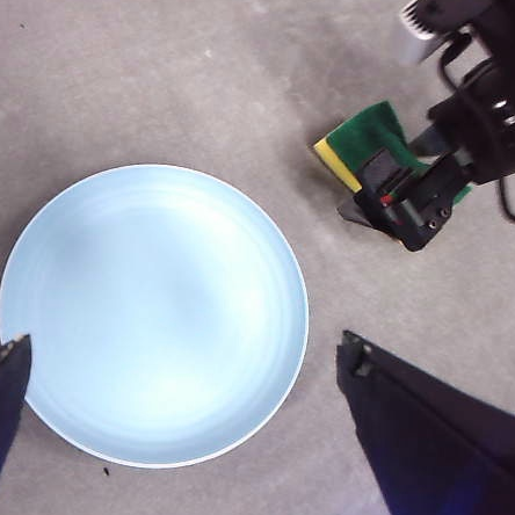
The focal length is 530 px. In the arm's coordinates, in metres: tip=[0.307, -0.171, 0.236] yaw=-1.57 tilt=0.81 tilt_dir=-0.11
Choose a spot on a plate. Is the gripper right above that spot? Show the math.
Plate: pixel (185, 339)
Where the gripper would land: (145, 438)
Gap right in the picture ≈ 0.025 m
Gap up in the picture ≈ 0.064 m
Picture right, in the arm's axes = (cos(yaw), sin(yaw)) = (cos(-1.57), sin(-1.57)) = (0.001, -1.000)
Picture up, in the arm's axes = (-sin(yaw), cos(yaw)) = (1.000, 0.001)
Move = gap right · picture right + gap up · picture up = 0.025 · (0.001, -1.000) + 0.064 · (1.000, 0.001) = (0.064, -0.025) m
New position = tip + move = (0.307, -0.171) + (0.064, -0.025) = (0.371, -0.196) m
Length of the move = √(0.064² + (-0.025)²) = 0.069 m
Lined up (within 0.02 m)? 0.069 ≥ 0.02, so no
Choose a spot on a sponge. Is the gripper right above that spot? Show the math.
Sponge: pixel (370, 139)
Where the gripper would land: (145, 438)
Gap right in the picture ≈ 0.164 m
Gap up in the picture ≈ 0.214 m
Picture right, in the arm's axes = (cos(yaw), sin(yaw)) = (cos(-1.57), sin(-1.57)) = (0.001, -1.000)
Picture up, in the arm's axes = (-sin(yaw), cos(yaw)) = (1.000, 0.001)
Move = gap right · picture right + gap up · picture up = 0.164 · (0.001, -1.000) + 0.214 · (1.000, 0.001) = (0.214, -0.164) m
New position = tip + move = (0.307, -0.171) + (0.214, -0.164) = (0.521, -0.335) m
Length of the move = √(0.214² + (-0.164)²) = 0.270 m
Lined up (within 0.02 m)? 0.270 ≥ 0.02, so no
